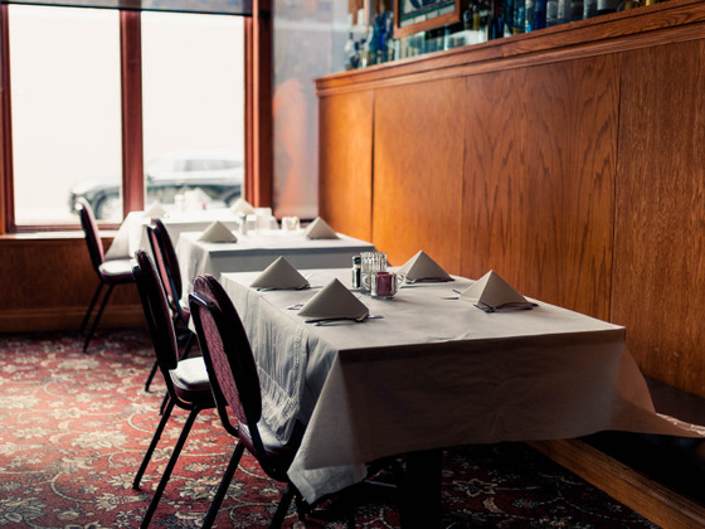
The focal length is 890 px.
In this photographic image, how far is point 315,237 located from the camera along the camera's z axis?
4740 mm

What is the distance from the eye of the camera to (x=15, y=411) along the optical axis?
419 cm

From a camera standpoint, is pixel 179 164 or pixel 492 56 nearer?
pixel 492 56

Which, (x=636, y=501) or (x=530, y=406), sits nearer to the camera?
(x=530, y=406)

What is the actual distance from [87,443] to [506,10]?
2757 millimetres

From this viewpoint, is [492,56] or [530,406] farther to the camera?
[492,56]

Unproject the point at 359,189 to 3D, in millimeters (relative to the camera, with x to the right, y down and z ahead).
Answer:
(45, -489, 5806)

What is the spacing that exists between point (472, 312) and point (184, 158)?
441cm

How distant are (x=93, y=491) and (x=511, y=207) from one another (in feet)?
7.20

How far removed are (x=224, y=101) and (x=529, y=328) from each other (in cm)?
475

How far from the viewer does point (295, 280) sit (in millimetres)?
3181

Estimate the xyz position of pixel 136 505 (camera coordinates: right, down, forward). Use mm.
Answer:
(-756, 844, 3106)

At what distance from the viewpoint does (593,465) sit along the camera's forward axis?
10.8 feet

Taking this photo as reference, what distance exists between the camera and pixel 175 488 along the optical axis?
3.26m

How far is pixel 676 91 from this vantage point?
3.12 m

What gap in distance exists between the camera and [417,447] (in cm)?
235

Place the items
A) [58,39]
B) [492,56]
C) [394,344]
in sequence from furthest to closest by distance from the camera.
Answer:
[58,39], [492,56], [394,344]

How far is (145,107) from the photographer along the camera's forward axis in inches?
258

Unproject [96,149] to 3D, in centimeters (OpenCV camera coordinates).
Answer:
(-188, -84, 650)

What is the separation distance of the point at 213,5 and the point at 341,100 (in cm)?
135

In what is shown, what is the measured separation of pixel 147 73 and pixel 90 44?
0.45 m

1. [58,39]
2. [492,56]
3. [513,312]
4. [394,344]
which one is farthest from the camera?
[58,39]

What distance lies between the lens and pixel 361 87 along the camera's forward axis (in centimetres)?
568
